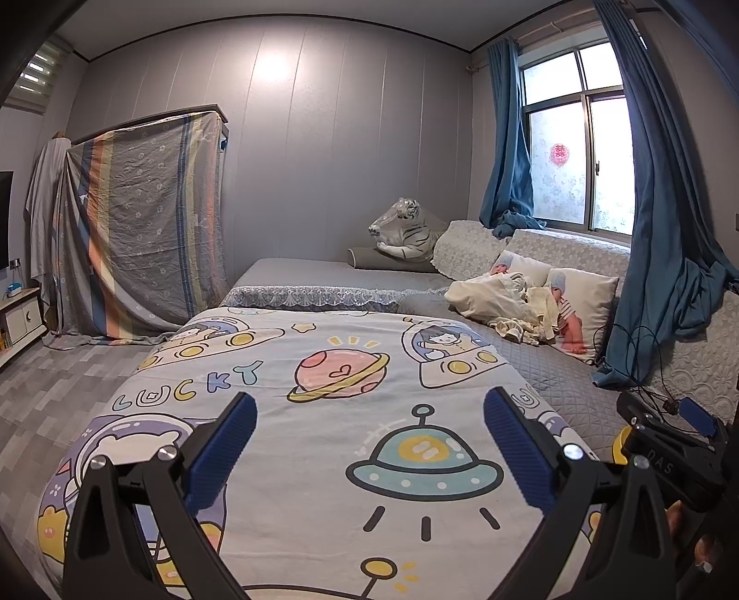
What distance separates the cartoon quilt @ (323, 369) from point (245, 109) in metres? Leave out the unit.
2.46

What's the camera-distance offset of point (265, 143) beyond the cartoon quilt @ (323, 369) in metres? Leave out the unit.
1.48

Give the depth of point (393, 419) relative to the camera. [metres] Leave out the unit.
0.36

Is point (531, 104) out past 0.9 metres from the camera? (Y/N)
Y

I'm wondering how far point (334, 208) is from point (531, 104). [metres] Leave out the unit.
2.02

Pick the farther one: point (487, 131) or point (245, 109).
point (487, 131)

Are the camera and point (334, 208) separated by more than 3.1 metres? (Y/N)
N

